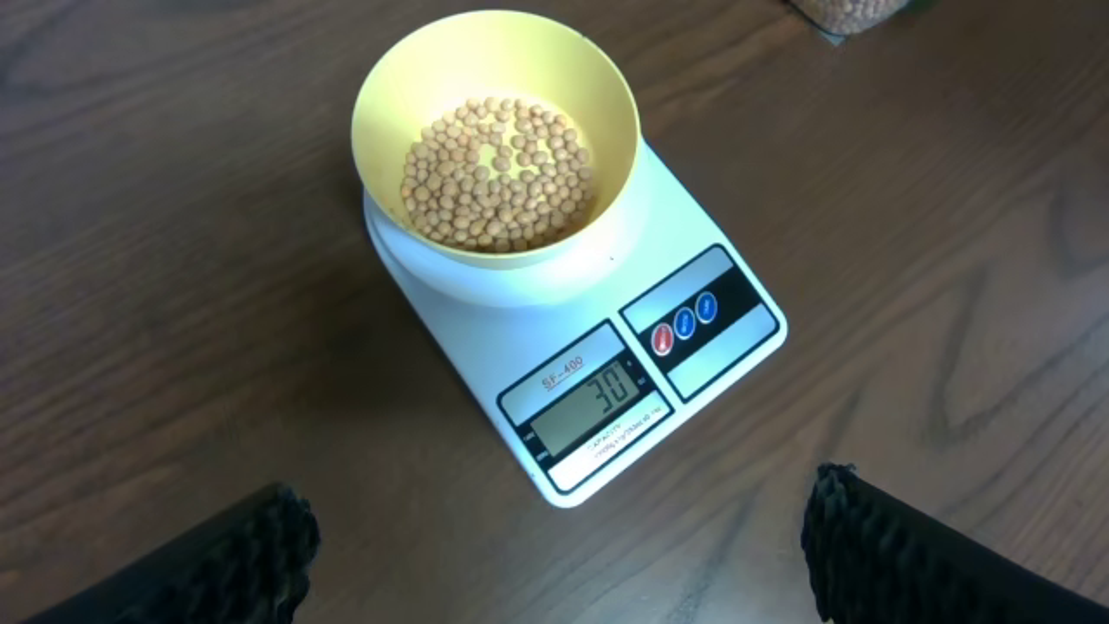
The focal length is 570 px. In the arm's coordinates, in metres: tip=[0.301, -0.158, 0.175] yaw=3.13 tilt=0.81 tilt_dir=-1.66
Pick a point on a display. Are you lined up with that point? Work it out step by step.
Display: pixel (596, 397)
Where the gripper would land if it went straight down: (526, 518)
Error right in the image ≈ 0.031 m
Error up in the image ≈ 0.053 m
Image right, in the arm's axes = (cos(yaw), sin(yaw)) = (cos(3.13), sin(3.13)) = (-1.000, 0.012)
Image up, in the arm's axes = (-sin(yaw), cos(yaw)) = (-0.012, -1.000)
Move = error right × image right + error up × image up = 0.031 × (-1.000, 0.012) + 0.053 × (-0.012, -1.000) = (-0.032, -0.053) m
Goal = tip + move = (0.301, -0.158) + (-0.032, -0.053) = (0.269, -0.211) m
Distance to move = √((-0.032)² + (-0.053)²) = 0.062 m
Lined up (within 0.02 m)? 0.062 ≥ 0.02, so no
